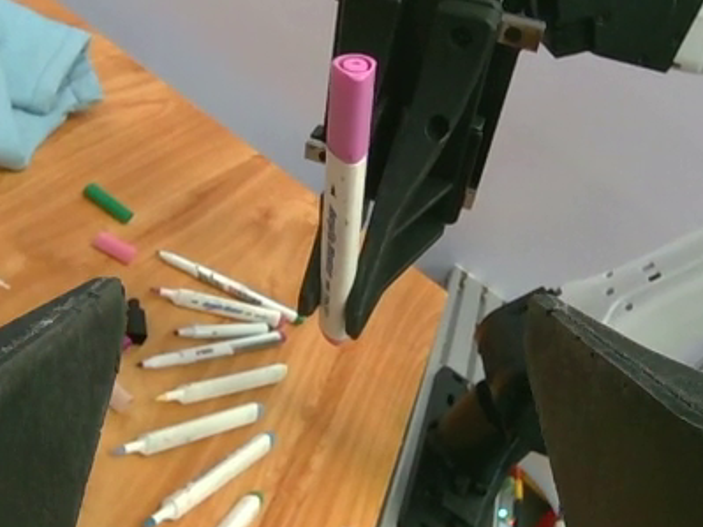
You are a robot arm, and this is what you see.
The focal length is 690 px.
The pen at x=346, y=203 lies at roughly 215 millimeters from the camera.
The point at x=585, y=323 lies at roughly 122 millimeters from the camera.
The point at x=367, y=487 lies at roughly 485 millimeters from the camera.
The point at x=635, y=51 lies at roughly 329 millimeters from the camera.
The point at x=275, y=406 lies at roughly 491 millimeters from the camera.
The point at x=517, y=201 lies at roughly 777 millimeters from the camera.
